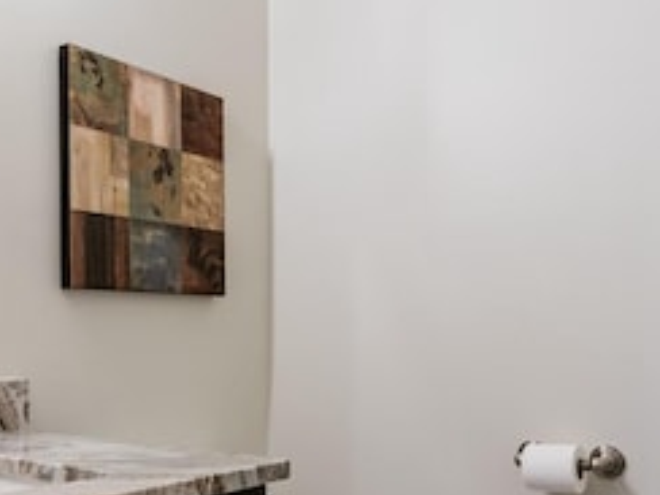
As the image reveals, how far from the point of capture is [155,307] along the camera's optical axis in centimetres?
176

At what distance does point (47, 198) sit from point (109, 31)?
404 millimetres

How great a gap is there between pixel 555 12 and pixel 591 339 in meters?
0.69

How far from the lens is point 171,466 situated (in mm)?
1053

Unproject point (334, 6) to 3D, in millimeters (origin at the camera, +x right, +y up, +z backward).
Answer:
(-3, 595, -2133)

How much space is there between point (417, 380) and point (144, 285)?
0.68 m

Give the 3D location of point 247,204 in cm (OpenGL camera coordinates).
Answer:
(-22, 11, -210)

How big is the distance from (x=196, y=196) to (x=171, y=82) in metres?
0.26

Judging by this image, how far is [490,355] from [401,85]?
681 mm

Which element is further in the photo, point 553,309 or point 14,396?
point 553,309

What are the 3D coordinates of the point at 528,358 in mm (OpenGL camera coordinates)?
(424, -248, -1776)

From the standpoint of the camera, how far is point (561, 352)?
5.71 ft

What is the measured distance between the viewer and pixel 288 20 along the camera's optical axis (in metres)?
2.20

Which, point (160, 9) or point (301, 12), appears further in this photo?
point (301, 12)

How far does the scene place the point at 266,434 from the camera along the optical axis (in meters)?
2.10

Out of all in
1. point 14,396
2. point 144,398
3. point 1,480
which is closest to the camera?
point 1,480

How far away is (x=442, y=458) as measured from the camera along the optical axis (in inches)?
72.8

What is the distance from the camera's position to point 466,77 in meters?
1.93

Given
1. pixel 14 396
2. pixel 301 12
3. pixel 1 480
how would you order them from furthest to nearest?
1. pixel 301 12
2. pixel 14 396
3. pixel 1 480

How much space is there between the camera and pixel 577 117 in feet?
5.87

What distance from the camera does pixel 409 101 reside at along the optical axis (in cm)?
200

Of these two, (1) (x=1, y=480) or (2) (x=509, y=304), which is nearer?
(1) (x=1, y=480)

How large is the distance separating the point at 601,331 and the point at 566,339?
0.07m
